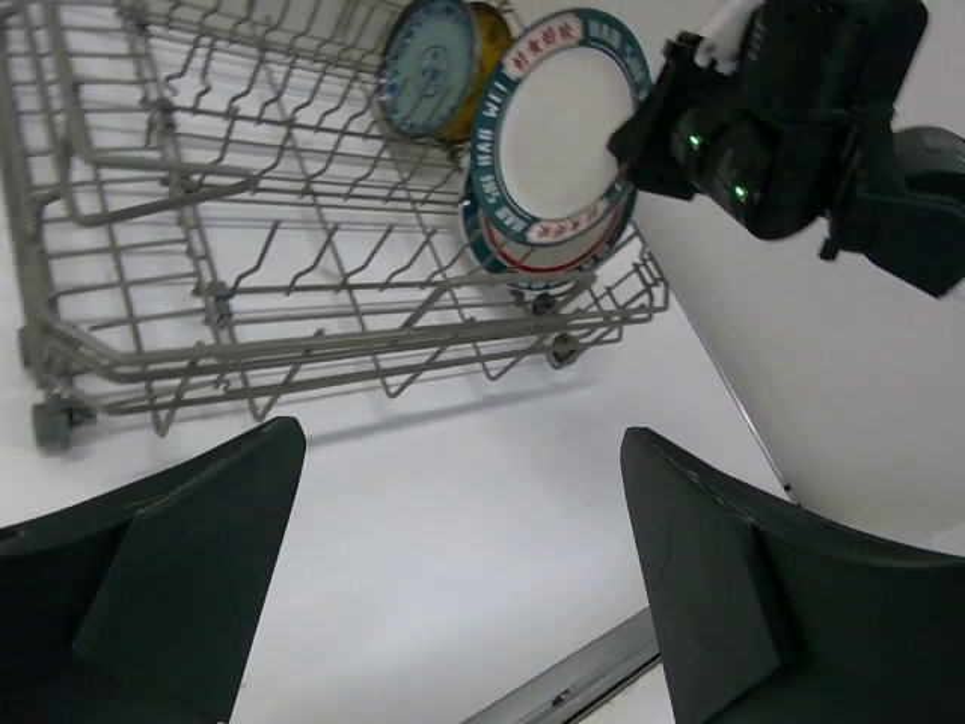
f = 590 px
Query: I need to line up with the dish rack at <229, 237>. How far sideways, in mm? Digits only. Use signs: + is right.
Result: -209
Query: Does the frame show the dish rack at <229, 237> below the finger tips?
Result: no
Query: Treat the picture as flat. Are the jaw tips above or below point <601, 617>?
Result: above
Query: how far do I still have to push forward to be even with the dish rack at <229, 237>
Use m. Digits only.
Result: 0.315
